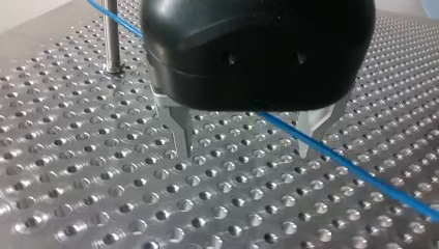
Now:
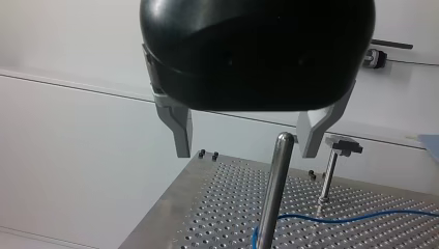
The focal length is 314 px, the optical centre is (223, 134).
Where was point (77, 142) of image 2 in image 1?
out of view
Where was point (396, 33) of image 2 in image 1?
out of view
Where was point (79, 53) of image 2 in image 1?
out of view
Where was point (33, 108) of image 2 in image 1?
out of view
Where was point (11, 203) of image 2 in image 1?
out of view
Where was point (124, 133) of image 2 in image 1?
out of view
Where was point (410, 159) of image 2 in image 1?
out of view
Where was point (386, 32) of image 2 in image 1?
out of view
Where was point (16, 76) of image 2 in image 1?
out of view
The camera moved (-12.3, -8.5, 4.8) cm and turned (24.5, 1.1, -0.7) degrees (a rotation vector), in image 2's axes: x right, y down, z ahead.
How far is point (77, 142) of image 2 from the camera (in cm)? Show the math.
Match in image 1: out of view, so can't triangulate
Depth ≈ 125.1 cm
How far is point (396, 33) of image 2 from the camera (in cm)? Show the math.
Match in image 1: out of view, so can't triangulate
Depth ≈ 123.7 cm
